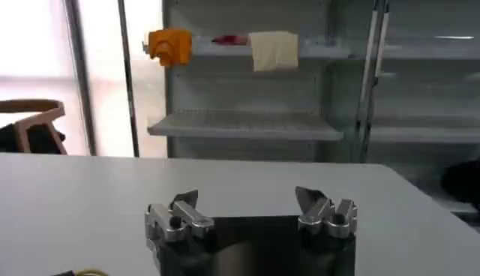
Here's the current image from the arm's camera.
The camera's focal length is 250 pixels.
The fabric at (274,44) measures 19.3 cm across.
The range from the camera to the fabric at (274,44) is 104.4 cm.
